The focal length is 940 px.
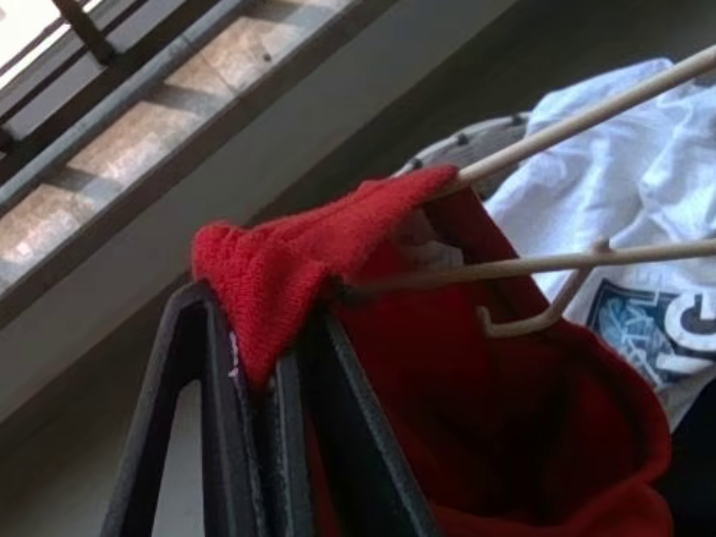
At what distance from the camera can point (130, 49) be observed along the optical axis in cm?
90.9

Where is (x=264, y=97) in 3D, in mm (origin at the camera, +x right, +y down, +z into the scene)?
(-96, -170, 952)

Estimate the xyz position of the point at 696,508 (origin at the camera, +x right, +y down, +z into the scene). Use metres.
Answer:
(0.223, 0.164, 0.680)

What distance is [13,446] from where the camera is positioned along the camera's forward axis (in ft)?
3.677

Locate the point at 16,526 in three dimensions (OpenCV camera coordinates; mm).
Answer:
(-424, 323, 1099)

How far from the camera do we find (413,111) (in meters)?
1.178

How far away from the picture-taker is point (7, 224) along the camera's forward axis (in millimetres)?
927

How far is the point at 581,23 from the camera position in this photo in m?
1.221

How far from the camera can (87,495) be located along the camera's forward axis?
109.7 cm

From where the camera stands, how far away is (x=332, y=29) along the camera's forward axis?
948 millimetres

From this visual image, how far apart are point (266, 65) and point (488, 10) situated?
0.313m

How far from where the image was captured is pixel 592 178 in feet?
2.392

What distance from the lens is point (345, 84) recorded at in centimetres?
104.2
